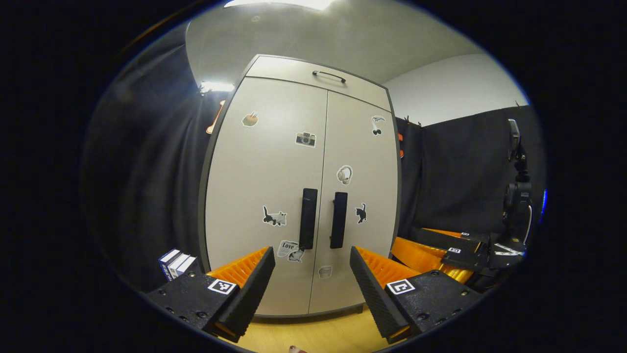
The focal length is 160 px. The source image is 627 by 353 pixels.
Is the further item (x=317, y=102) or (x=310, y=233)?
(x=317, y=102)

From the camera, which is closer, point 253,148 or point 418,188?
point 253,148

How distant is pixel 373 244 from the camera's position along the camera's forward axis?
1.244ft

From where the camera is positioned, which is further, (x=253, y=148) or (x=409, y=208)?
(x=409, y=208)

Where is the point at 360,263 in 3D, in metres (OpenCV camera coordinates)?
(0.040, 0.082, 0.112)

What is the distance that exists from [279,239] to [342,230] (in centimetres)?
13.9

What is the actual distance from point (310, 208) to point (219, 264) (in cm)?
26.0

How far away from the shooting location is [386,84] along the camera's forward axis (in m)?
1.60

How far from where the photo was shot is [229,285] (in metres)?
0.06

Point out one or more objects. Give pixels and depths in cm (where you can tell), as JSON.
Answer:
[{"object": "pale wooden floor", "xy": [313, 333]}, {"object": "dark vertical handle", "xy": [308, 218], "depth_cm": 30.2}, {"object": "black cat", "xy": [361, 213], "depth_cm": 37.7}, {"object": "narrow drawer", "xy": [313, 76], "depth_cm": 39.1}, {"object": "shoe cabinet", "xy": [299, 191], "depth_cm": 33.7}]

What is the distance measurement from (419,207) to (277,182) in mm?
1163

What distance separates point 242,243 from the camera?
11.19 inches

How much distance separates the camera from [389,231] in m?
0.40

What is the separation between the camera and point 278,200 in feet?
1.05

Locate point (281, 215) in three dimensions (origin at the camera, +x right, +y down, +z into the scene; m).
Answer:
(-0.068, 0.088, 0.319)

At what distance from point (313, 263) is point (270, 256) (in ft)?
0.80

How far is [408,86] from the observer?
4.172 feet

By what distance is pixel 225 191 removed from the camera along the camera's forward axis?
0.939 ft
